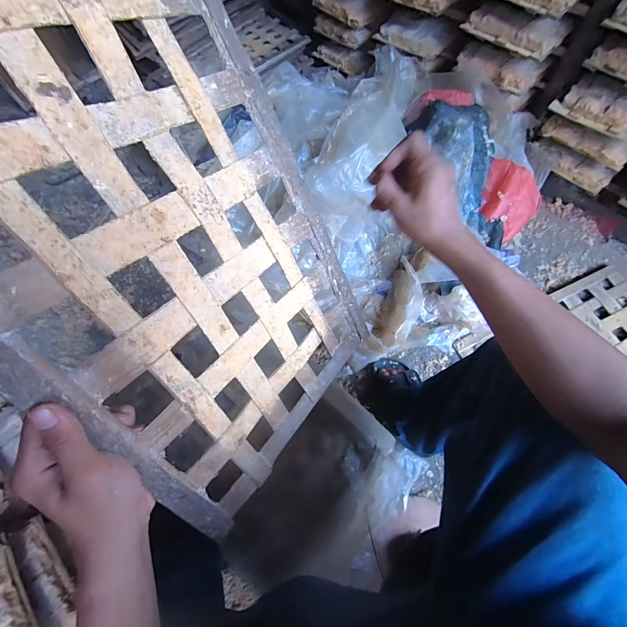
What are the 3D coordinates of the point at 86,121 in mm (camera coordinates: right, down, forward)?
(-168, -142, 218)

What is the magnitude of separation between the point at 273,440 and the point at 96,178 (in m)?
0.308

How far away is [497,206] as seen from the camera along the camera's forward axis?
0.774 metres

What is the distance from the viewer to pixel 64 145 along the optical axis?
0.212m

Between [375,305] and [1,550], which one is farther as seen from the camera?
[375,305]

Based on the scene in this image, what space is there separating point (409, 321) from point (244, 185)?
1.882 feet

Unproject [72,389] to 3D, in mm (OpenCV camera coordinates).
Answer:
(-177, 55, 217)

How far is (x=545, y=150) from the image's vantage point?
0.827 metres

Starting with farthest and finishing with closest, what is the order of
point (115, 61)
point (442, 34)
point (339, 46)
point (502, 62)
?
point (339, 46) → point (442, 34) → point (502, 62) → point (115, 61)

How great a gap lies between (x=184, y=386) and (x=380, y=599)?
0.339 metres

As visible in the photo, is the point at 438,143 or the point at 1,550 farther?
the point at 438,143

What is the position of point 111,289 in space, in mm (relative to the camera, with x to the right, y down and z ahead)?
(-158, -19, 232)

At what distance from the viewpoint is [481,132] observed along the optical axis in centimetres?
75.3

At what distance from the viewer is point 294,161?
0.342 m

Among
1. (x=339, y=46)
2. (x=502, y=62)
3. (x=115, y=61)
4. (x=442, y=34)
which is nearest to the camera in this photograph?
(x=115, y=61)

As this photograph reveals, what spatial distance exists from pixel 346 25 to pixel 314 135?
496 millimetres

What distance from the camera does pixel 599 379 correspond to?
0.839 ft

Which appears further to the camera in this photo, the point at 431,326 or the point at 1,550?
the point at 431,326

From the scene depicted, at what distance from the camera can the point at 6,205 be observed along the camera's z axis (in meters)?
0.193

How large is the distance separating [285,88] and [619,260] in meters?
1.071

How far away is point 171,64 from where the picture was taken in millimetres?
256

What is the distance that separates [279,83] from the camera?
2.807ft

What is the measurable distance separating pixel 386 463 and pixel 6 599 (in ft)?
1.958
